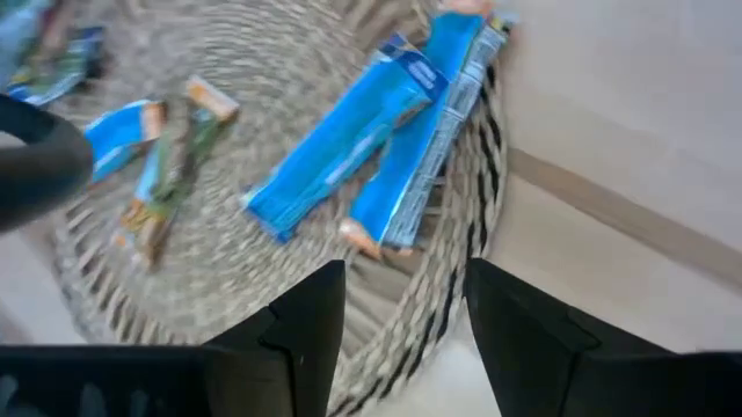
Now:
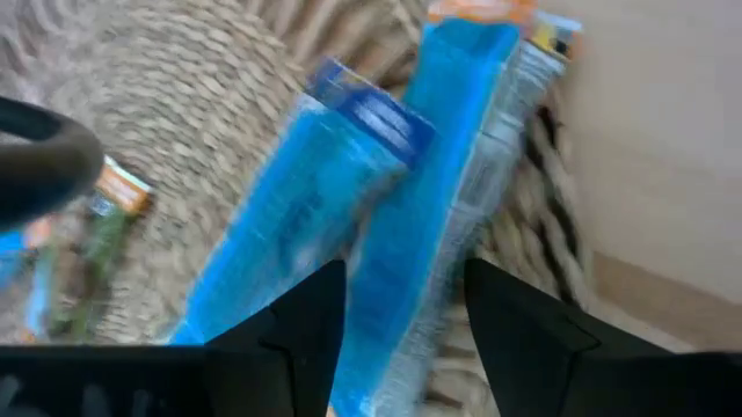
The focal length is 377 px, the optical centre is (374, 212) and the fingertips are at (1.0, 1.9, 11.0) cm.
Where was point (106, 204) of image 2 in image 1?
[204, 114]
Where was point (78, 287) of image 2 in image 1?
[182, 168]
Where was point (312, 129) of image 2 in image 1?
[381, 71]
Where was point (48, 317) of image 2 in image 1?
[156, 188]
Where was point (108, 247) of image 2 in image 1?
[203, 143]
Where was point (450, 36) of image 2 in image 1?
[447, 21]
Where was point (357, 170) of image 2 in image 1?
[404, 96]
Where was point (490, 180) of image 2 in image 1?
[465, 97]
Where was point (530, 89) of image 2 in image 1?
[487, 49]
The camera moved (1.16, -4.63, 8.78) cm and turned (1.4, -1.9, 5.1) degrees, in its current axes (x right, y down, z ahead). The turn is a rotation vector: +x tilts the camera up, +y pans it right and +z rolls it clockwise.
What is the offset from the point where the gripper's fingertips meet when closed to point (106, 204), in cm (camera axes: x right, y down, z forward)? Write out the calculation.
Same point in image 1: (204, 114)
Lens distortion: small
Corrected for the turn = (204, 114) rotated by (-1.4, 1.9, -5.1) degrees = (212, 140)
Shift in x = 212 - 106 = 106 px
Pixels from centre = 212 - 374 = -162 px
Depth = (focal length · move right - pixels from centre · move ahead) / shift = (377 · 1.16 - (-162) · 8.78) / 106 = (437.32 - (-1422.36)) / 106 = 1859.68 / 106 = 17.5 cm
Right of the camera ≈ -12.6 cm
Down from the camera ≈ -0.4 cm
From the fingertips = (right, down, depth) - fingertips = (-12.6, -0.4, 17.5) - (1.0, 1.9, 11.0) = (-13.6, -2.3, 6.5) cm
Between the fingers? no
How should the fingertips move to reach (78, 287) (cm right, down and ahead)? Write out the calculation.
Same point in image 1: (182, 168)
Lens distortion: small
Corrected for the turn = (182, 168) rotated by (-1.4, 1.9, -5.1) degrees = (195, 194)
Shift in x = 195 - 78 = 117 px
Pixels from centre = 195 - 374 = -179 px
Depth = (focal length · move right - pixels from centre · move ahead) / shift = (377 · 1.16 - (-179) · 8.78) / 117 = (437.32 - (-1571.62)) / 117 = 2008.94 / 117 = 17.2 cm
Right of the camera ≈ -13.7 cm
Down from the camera ≈ 3.5 cm
From the fingertips = (right, down, depth) - fingertips = (-13.7, 3.5, 17.2) - (1.0, 1.9, 11.0) = (-14.7, 1.6, 6.2) cm
Between the fingers? no
